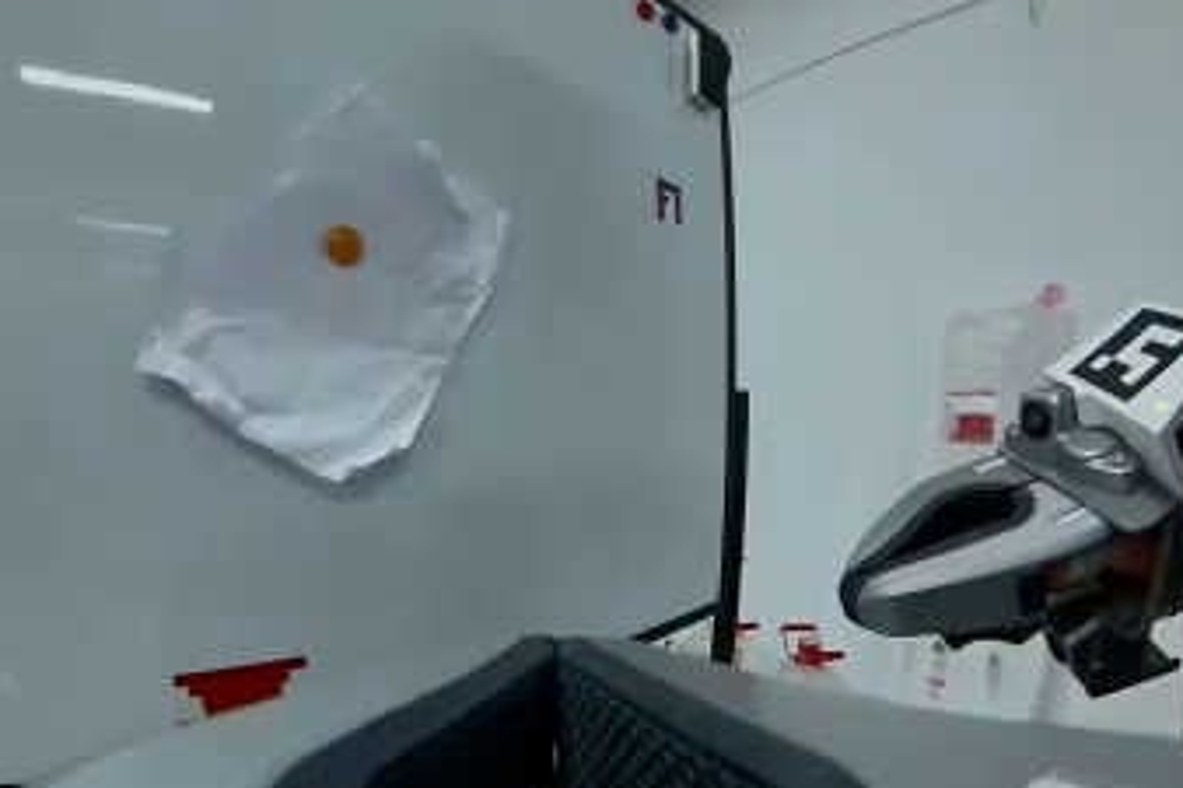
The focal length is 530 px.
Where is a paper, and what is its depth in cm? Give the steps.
Pixel: (323, 341)
Endpoints: (228, 212), (451, 364)
Span in the image = √((451 - 228)² + (364 - 212)²) = 270 px
Physical span ≈ 21.9 cm
Distance from the camera = focal length × physical span / span in the image = 530 × 21.9 / 270 = 43.0 cm
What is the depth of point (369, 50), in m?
0.421
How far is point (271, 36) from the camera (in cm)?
36.7
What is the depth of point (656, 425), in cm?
65.2
